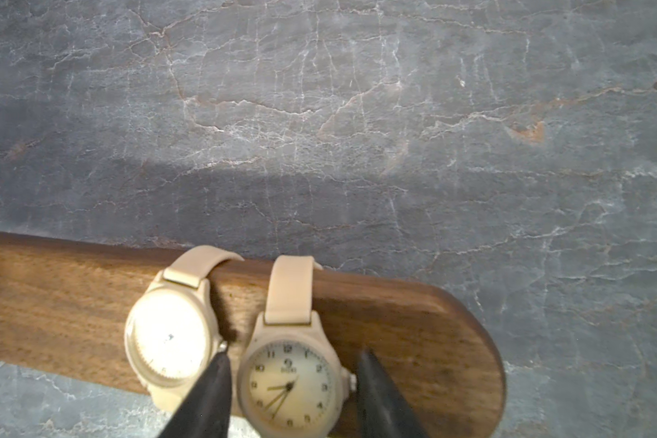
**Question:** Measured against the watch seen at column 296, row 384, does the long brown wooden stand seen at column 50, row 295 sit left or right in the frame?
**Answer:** Left

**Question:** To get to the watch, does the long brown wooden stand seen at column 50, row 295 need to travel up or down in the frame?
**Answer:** Down

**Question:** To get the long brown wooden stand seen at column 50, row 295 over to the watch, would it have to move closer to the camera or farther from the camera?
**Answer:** Closer

